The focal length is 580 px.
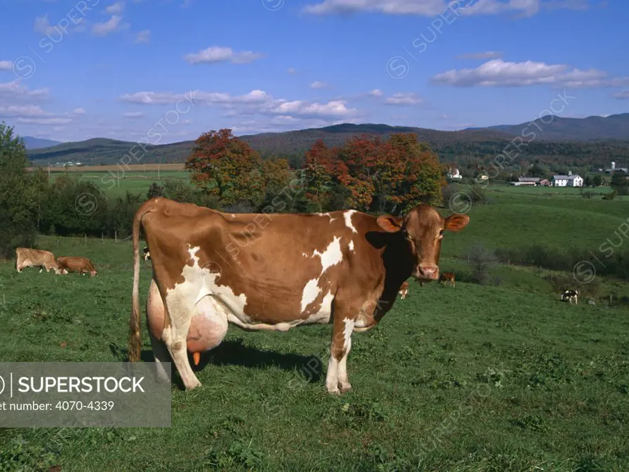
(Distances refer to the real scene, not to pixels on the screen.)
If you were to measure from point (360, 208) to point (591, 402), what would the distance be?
45.8 m

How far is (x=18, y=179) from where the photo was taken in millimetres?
50210

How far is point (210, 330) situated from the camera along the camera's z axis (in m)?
8.35

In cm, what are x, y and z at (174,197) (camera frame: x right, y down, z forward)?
(-1339, -369, 5609)

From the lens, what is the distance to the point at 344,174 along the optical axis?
5255cm

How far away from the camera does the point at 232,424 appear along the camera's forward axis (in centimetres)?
638

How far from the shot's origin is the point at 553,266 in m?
52.6

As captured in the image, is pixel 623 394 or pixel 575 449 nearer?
pixel 575 449

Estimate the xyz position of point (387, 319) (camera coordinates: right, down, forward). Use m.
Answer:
(2.65, 3.02, 21.00)

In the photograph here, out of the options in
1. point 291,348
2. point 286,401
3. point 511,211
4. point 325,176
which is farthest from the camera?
point 511,211

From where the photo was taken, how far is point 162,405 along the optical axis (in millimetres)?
7030

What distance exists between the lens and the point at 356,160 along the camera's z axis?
5553 centimetres

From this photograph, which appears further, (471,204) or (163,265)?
(471,204)

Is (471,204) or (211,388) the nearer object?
(211,388)

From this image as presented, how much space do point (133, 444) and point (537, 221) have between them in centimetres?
6848

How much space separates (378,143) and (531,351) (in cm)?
4456

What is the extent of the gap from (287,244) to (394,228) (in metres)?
1.57

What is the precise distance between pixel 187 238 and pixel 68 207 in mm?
53483

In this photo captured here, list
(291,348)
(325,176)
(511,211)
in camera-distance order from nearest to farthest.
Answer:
(291,348), (325,176), (511,211)

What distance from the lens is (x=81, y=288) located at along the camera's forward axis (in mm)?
19800

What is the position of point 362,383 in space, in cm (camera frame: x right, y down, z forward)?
(73, 226, 890)

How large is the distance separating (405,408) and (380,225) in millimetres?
2556

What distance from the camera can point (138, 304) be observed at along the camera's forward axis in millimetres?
8579
